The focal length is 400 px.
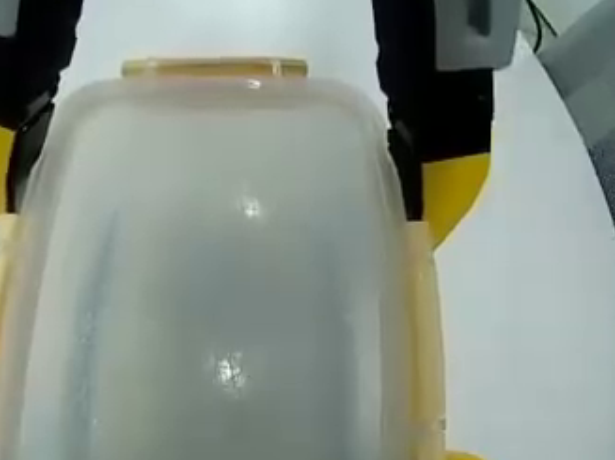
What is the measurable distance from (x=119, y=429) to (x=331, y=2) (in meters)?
0.305

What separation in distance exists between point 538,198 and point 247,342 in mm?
195

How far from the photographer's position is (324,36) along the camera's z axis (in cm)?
24.8

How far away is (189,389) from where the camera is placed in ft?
0.420

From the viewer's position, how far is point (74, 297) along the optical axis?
126 mm

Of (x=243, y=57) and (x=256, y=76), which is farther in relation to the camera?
(x=243, y=57)

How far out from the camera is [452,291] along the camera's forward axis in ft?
0.582

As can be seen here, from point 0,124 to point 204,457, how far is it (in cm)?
12.7

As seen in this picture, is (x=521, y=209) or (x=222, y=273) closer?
(x=222, y=273)

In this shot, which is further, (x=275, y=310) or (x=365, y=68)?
(x=365, y=68)

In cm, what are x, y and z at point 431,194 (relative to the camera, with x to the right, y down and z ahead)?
(3.8, -1.1, 11.6)

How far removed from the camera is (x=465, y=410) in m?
0.154

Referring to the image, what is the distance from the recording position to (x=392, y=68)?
0.326 feet

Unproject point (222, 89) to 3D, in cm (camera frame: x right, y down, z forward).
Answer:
(-3.4, -6.2, 16.5)

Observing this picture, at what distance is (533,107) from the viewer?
0.258 meters

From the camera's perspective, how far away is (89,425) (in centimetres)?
11.5

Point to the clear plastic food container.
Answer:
(211, 376)

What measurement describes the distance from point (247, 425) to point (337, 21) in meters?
0.259
